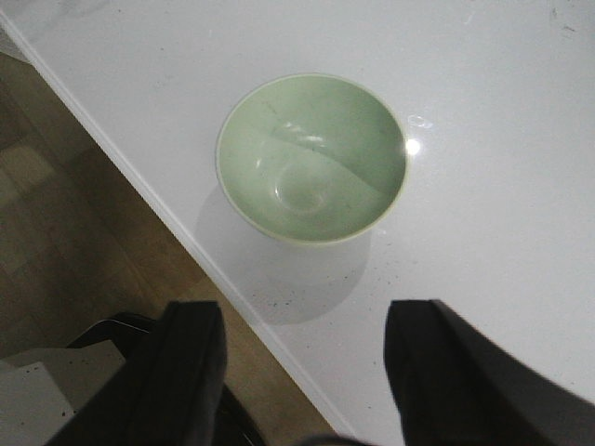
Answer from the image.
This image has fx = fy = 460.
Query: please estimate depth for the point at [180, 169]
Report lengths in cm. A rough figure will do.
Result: 38 cm
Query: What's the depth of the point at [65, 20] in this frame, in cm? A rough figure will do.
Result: 43 cm
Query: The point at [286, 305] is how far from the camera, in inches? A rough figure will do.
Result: 13 in
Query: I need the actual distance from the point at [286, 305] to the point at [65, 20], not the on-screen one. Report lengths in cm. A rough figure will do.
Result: 34 cm
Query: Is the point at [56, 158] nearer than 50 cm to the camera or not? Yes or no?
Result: No
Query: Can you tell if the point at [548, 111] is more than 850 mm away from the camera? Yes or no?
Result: No
